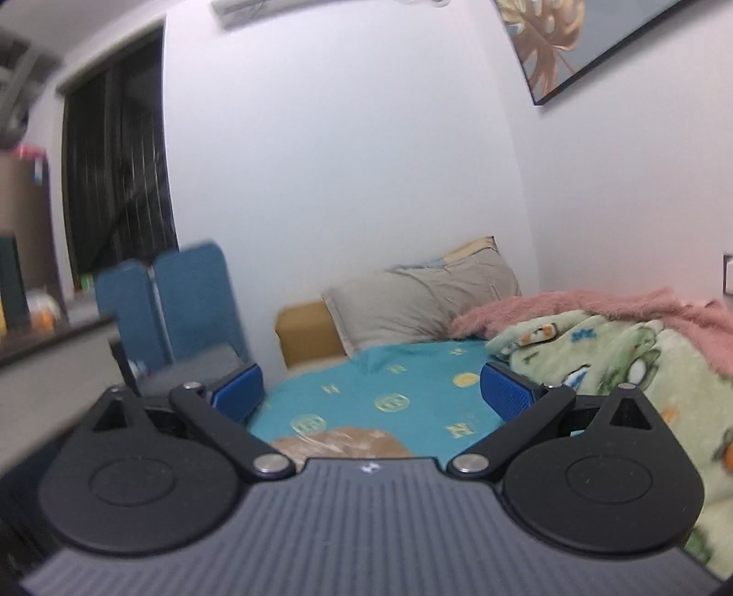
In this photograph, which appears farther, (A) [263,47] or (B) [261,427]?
(A) [263,47]

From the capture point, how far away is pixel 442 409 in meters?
0.716

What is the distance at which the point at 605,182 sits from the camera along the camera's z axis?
0.798 m

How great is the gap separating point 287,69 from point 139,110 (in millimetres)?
924

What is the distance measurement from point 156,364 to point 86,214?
1051mm

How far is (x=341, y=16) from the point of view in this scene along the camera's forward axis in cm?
124.0

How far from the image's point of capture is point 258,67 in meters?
1.272

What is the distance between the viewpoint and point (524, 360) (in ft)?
2.399

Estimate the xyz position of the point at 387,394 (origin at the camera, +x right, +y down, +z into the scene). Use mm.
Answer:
(38, 277, 832)

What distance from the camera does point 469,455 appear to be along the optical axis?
0.060 m

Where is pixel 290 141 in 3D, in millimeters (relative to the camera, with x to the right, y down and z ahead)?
(-347, -609, 1324)

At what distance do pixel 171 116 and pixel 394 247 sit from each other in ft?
4.124

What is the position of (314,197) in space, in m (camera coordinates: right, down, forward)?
(-0.237, -0.359, 1.354)

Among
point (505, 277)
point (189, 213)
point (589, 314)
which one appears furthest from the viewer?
point (189, 213)

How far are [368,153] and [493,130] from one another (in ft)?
1.850

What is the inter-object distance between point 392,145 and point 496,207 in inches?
20.14

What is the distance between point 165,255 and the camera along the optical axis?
1335 millimetres

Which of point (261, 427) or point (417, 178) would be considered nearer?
point (261, 427)

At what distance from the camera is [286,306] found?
55.23 inches

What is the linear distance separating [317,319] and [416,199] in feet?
2.032

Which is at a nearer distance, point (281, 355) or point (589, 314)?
point (589, 314)

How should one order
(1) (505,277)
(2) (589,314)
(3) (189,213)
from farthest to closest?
(3) (189,213), (1) (505,277), (2) (589,314)

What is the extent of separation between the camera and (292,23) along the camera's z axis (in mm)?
1241
